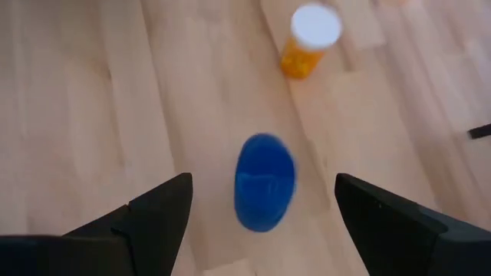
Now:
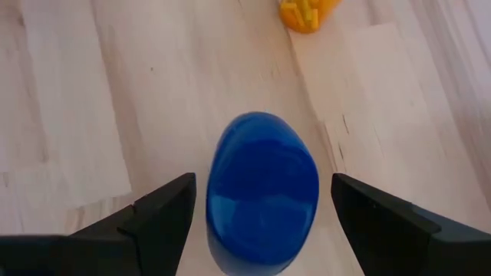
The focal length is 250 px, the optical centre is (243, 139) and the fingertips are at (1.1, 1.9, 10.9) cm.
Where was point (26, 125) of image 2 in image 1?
[110, 142]
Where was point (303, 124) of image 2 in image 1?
[297, 142]
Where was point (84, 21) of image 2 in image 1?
[148, 75]
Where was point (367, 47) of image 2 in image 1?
[344, 88]
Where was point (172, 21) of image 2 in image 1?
[206, 73]
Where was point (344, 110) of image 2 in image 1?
[327, 132]
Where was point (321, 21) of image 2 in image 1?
[309, 71]
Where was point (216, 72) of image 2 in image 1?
[237, 107]
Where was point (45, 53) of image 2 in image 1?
[123, 97]
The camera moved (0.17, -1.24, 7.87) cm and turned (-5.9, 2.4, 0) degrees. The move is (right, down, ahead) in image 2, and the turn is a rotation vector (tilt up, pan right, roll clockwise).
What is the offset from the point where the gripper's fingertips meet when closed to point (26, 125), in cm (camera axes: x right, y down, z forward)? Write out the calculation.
Match in image 1: (110, 142)
Lens distortion: small
Corrected for the turn = (110, 142) rotated by (5.9, -2.4, 0) degrees = (96, 116)
Disparity in x = 96 - 26 = 70 px
Pixels from centre = 96 - 243 = -147 px
Depth = (focal length * move right - pixels from centre * move ahead) / disparity = (250 * 0.17 - (-147) * 7.87) / 70 = (42.5 - (-1156.89)) / 70 = 1199.39 / 70 = 17.1 cm
Right of the camera ≈ -15.1 cm
Down from the camera ≈ -1.0 cm
From the fingertips = (right, down, depth) - fingertips = (-15.1, -1.0, 17.1) - (1.1, 1.9, 10.9) = (-16.2, -2.9, 6.2) cm
Between the fingers? no
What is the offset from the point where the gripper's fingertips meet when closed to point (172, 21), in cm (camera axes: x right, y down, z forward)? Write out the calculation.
Match in image 1: (206, 73)
Lens distortion: small
Corrected for the turn = (206, 73) rotated by (5.9, -2.4, 0) degrees = (194, 44)
Disparity in y = 44 - 21 = 23 px
Pixels from centre = 44 - 139 = -95 px
Depth = (focal length * move down - pixels from centre * move ahead) / disparity = (250 * (-1.24) - (-95) * 7.87) / 23 = (-310 - (-747.65)) / 23 = 437.65 / 23 = 19.0 cm
Right of the camera = (x - centre x) * depth / focal length = (172 - 243) * 19.0 / 250 = -5.4 cm
Down from the camera = (y - centre y) * depth / focal length = (21 - 139) * 19.0 / 250 = -9.0 cm
From the fingertips = (right, down, depth) - fingertips = (-5.4, -9.0, 19.0) - (1.1, 1.9, 10.9) = (-6.5, -10.9, 8.1) cm
Between the fingers? no
